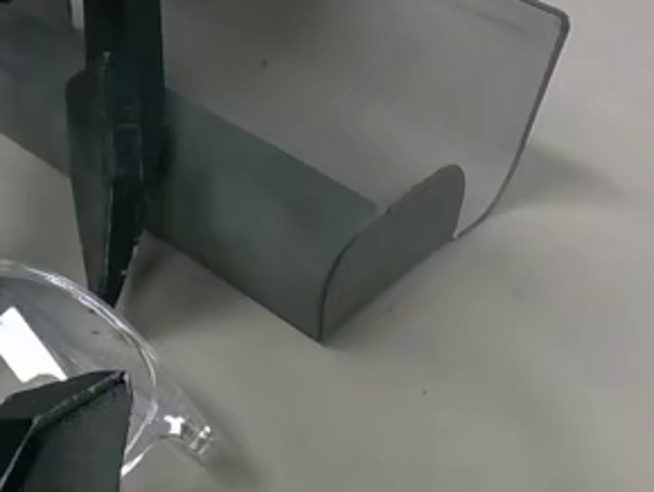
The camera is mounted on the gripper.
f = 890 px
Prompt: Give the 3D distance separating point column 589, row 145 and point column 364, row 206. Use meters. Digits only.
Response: 0.106

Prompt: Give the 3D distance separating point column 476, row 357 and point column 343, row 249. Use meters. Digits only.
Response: 0.040

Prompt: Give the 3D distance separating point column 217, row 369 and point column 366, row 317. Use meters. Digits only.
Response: 0.036

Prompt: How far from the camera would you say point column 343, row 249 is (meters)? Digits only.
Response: 0.174

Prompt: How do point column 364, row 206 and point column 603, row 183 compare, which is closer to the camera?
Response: point column 364, row 206

